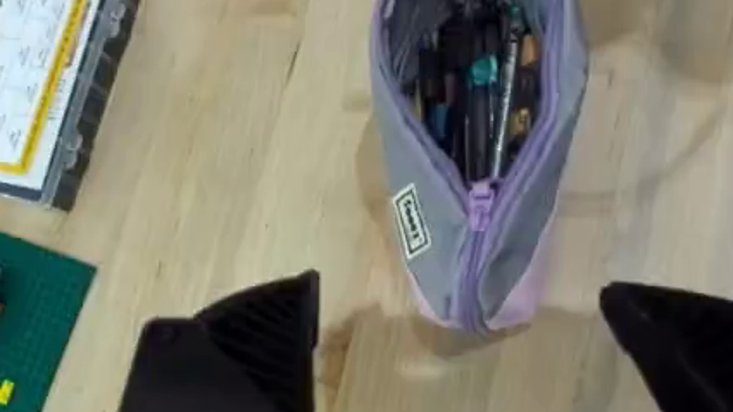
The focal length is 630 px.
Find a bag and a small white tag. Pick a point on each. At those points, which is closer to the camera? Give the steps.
Bag: at (471, 226), depth ≈ 31.5 cm
Small white tag: at (406, 202), depth ≈ 36.4 cm
Compare the depths: 31.5 < 36.4
Closer to the camera: bag
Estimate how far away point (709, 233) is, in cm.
37.0
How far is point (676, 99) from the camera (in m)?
0.389
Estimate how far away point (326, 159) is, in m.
0.433
